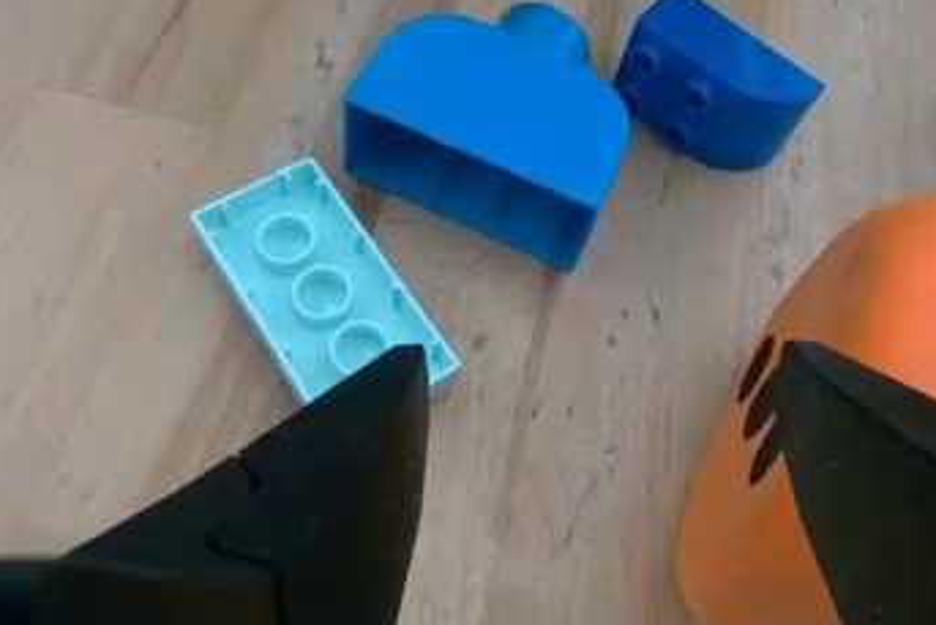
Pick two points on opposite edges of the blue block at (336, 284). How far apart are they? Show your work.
Physical size ≈ 3.2 cm
Endpoints: (263, 337), (381, 252)
Size in the image = sqrt((381 - 263)^2 + (337 - 252)^2) = 145 px
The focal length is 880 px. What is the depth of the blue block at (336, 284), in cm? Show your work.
Depth = focal length * physical size / size in the image = 880 * 3.2 / 145 = 19.4 cm
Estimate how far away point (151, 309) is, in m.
0.199
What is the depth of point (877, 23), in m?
0.286
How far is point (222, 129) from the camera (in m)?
0.226
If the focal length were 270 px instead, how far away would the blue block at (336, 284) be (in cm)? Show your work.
Depth = focal length * physical size / size in the image = 270 * 3.2 / 145 = 6.0 cm
